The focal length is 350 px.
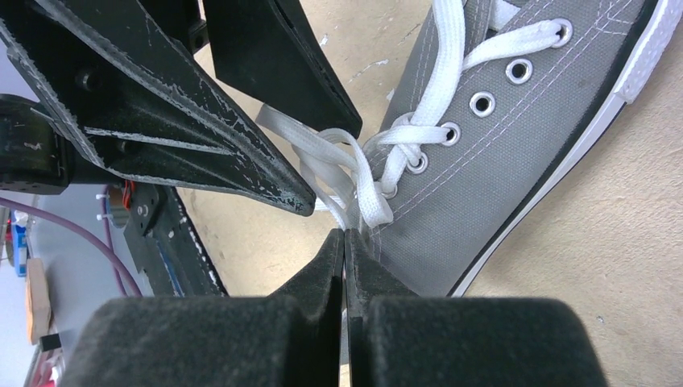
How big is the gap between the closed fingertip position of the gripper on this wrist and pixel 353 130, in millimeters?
45

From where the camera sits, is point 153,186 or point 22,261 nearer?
point 153,186

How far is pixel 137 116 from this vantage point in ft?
0.38

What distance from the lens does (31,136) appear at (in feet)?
1.07

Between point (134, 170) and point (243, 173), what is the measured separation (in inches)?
1.70

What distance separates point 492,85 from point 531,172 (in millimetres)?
36

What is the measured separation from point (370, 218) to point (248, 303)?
0.333 feet

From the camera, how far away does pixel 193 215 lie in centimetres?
35.5

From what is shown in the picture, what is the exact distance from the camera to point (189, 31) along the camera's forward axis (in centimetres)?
15.2

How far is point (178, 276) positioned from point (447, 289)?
312 millimetres

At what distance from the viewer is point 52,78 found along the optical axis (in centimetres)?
9.7

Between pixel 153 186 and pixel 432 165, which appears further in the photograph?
pixel 153 186

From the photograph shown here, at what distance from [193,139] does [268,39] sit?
4.9 cm

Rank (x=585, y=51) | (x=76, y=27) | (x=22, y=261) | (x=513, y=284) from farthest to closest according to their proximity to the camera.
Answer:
(x=22, y=261), (x=513, y=284), (x=585, y=51), (x=76, y=27)

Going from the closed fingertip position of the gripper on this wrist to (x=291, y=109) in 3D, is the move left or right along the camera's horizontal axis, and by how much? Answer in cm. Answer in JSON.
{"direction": "left", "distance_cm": 2.4}

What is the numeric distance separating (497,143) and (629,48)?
2.05 inches

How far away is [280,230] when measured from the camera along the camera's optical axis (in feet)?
0.90

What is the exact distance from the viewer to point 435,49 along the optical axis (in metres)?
0.15

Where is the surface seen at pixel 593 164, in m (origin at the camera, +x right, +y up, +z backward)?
(0.105, 0.015, -0.148)

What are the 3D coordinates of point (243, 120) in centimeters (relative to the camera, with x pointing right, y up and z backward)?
(-3.3, 2.5, -10.9)

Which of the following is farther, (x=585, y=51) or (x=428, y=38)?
(x=428, y=38)

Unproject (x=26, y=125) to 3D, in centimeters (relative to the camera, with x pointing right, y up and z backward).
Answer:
(-30.3, 7.0, -32.6)

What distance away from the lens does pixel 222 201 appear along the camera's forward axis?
321mm

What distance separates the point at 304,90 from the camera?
0.14 meters

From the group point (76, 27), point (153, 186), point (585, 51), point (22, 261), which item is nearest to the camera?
point (76, 27)

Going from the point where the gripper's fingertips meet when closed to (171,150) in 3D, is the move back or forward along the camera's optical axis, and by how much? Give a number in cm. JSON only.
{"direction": "back", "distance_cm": 1.8}

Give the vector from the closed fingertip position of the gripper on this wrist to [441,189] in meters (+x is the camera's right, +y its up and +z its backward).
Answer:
(0.039, 0.019, 0.011)
